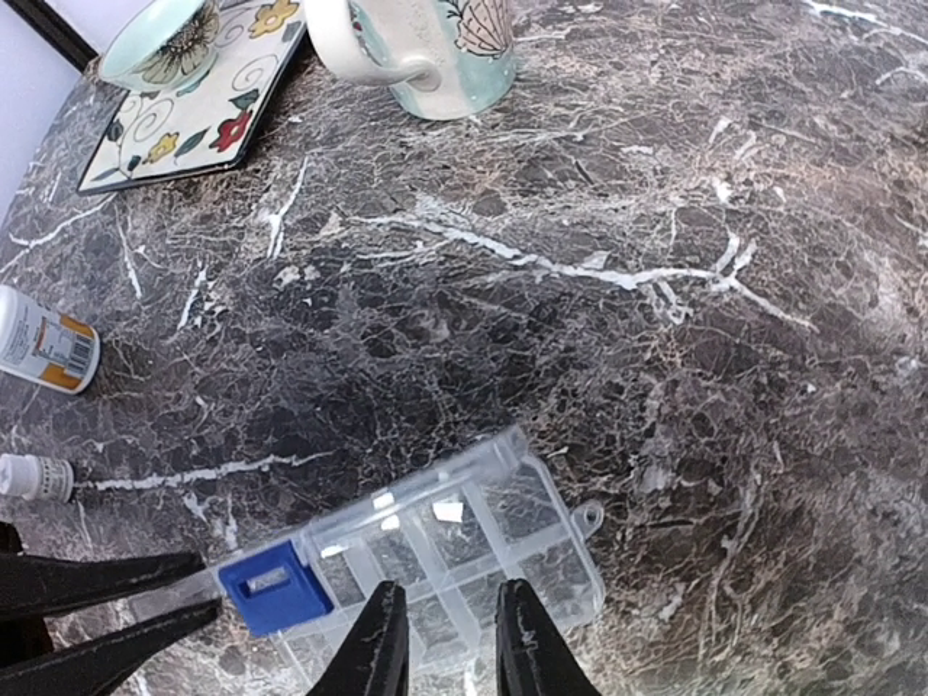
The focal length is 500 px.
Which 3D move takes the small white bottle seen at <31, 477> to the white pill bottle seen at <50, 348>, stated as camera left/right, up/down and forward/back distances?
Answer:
9 millimeters to the right; 79 millimeters up; 16 millimeters forward.
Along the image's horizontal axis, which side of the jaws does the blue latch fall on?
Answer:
Left.
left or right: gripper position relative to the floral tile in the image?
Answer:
Right.
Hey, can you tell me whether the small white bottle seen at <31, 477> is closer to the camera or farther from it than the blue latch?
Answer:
Farther.
